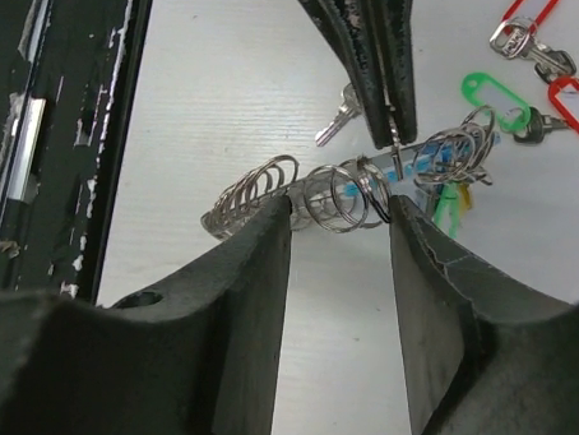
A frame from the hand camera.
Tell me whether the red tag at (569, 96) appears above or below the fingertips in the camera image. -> above
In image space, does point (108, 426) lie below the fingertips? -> yes
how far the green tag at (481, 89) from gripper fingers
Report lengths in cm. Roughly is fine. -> 20 cm
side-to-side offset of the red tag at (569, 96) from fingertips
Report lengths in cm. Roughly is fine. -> right by 14 cm
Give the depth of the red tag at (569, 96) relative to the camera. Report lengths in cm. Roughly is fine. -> 31 cm
